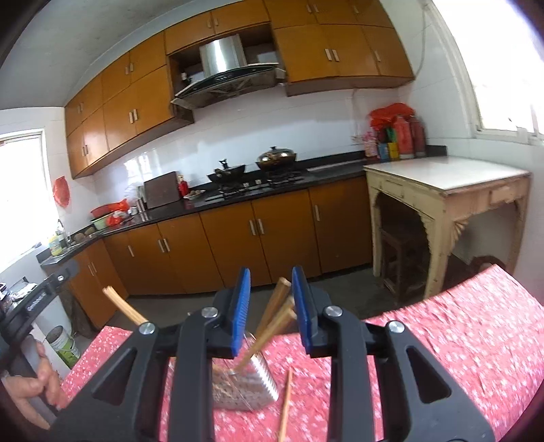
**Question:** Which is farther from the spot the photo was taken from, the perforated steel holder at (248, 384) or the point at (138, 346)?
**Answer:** The perforated steel holder at (248, 384) lies farther out.

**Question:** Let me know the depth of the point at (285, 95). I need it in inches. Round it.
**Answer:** About 61 inches.

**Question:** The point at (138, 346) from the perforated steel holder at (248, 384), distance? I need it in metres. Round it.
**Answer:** Close to 0.24 metres.

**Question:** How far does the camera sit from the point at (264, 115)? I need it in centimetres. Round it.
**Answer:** Estimated at 163 centimetres.

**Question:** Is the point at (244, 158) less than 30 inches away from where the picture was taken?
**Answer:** no

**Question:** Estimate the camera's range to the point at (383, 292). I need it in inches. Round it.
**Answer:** About 46 inches.

